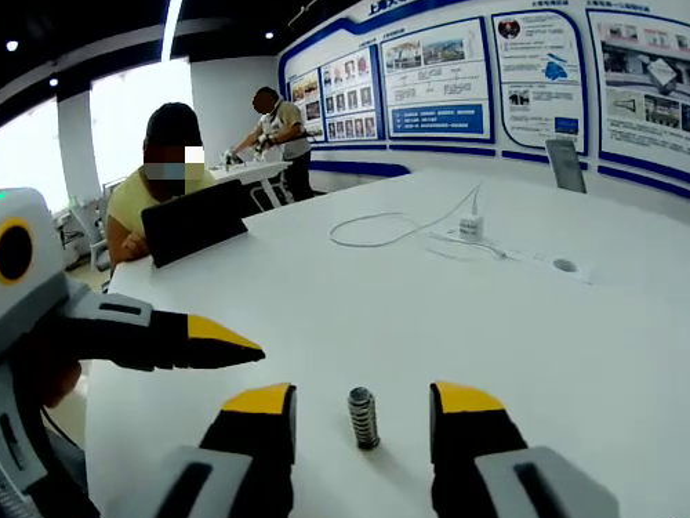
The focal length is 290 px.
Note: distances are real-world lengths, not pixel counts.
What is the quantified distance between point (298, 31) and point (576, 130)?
3883mm

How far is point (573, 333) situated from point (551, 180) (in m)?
1.99

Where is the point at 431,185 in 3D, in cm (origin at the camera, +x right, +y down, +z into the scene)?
(27.0, -23.0, 86.4)

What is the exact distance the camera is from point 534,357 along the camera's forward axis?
0.21 metres

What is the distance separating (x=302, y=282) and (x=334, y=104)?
3511 millimetres

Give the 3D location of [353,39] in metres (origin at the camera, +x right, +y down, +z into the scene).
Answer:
(0.058, -2.457, 2.575)

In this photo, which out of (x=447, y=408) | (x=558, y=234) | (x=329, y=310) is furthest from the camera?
(x=558, y=234)

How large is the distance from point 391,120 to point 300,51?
211.3cm

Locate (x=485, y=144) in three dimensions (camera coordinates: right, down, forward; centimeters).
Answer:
(111.0, -91.4, 199.1)

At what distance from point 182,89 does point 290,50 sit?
1.77 m

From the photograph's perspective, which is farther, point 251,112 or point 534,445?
point 251,112

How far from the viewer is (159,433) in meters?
0.17

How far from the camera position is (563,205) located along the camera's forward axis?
0.59m

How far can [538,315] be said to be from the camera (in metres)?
0.26

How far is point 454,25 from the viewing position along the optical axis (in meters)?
1.67

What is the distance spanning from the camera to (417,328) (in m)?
0.28

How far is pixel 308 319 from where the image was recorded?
314 millimetres

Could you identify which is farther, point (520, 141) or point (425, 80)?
point (425, 80)

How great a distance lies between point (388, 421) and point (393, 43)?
3038mm

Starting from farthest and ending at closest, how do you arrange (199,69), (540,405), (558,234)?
1. (199,69)
2. (558,234)
3. (540,405)

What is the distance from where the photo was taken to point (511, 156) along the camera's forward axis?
1.85m

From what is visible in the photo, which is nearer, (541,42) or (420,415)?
(420,415)

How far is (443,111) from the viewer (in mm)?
2164
